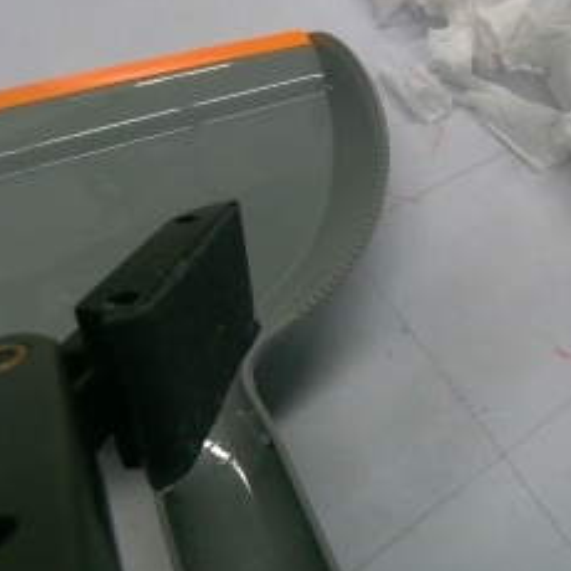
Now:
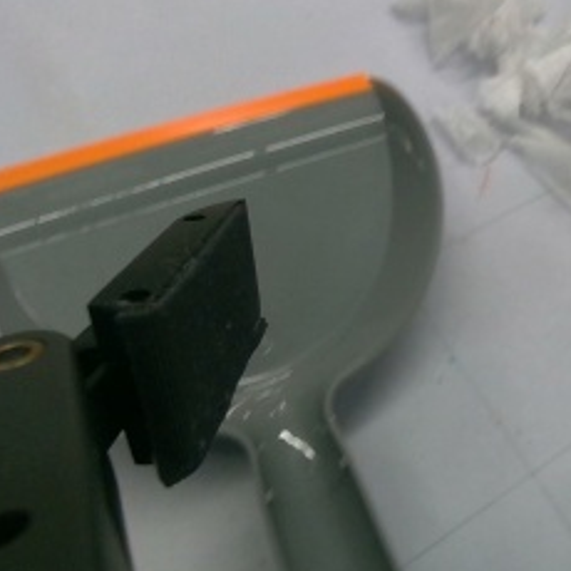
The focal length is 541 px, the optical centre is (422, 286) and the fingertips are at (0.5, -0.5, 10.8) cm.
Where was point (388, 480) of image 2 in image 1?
[329, 470]
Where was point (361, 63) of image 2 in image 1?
[297, 19]
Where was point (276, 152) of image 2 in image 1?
[202, 107]
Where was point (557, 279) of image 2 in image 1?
[521, 239]
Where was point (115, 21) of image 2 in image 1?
out of view
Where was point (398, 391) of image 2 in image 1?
[342, 367]
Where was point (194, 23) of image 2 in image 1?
out of view
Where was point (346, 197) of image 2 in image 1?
[281, 155]
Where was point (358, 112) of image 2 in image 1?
[295, 72]
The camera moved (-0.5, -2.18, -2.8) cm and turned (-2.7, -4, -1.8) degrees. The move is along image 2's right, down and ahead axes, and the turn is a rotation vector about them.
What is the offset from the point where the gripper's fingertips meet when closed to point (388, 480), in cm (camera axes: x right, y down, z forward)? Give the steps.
Same point in image 1: (329, 470)
Lens distortion: small
Without the rotation = (329, 470) rotated by (2.7, 4, 1.8) degrees = (363, 438)
Shift in y = 438 − 480 = -42 px
Pixels from centre = 438 − 286 = 152 px
Depth = (focal length × move down − pixels from centre × move ahead) ÷ shift = (541 × (-2.18) − 152 × (-2.8)) ÷ (-42) = (-1179.38 − (-425.6)) ÷ (-42) = -753.78 ÷ (-42) = 17.9 cm
Right of the camera = (x − centre x) × depth ÷ focal length = (388 − 422) × 17.9 ÷ 541 = -1.1 cm
Down from the camera = (y − centre y) × depth ÷ focal length = (480 − 286) × 17.9 ÷ 541 = 6.4 cm
From the fingertips = (right, down, depth) − fingertips = (-1.1, 6.4, 17.9) − (0.5, -0.5, 10.8) = (-1.6, 6.9, 7.1) cm
Would closing now pinch that exact spot? no
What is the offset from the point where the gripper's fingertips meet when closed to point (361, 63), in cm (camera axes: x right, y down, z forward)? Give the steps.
Same point in image 1: (297, 19)
Lens distortion: small
Without the rotation = (297, 19) rotated by (2.7, 4, 1.8) degrees = (343, -13)
Shift in y = -13 − 63 = -76 px
Pixels from centre = -13 − 286 = -299 px
Depth = (focal length × move down − pixels from centre × move ahead) ÷ shift = (541 × (-2.18) − (-299) × (-2.8)) ÷ (-76) = (-1179.38 − 837.2) ÷ (-76) = -2016.58 ÷ (-76) = 26.5 cm
Right of the camera = (x − centre x) × depth ÷ focal length = (361 − 422) × 26.5 ÷ 541 = -3.0 cm
Down from the camera = (y − centre y) × depth ÷ focal length = (63 − 286) × 26.5 ÷ 541 = -10.9 cm
From the fingertips = (right, down, depth) − fingertips = (-3.0, -10.9, 26.5) − (0.5, -0.5, 10.8) = (-3.5, -10.4, 15.7) cm
Would closing now pinch that exact spot? no
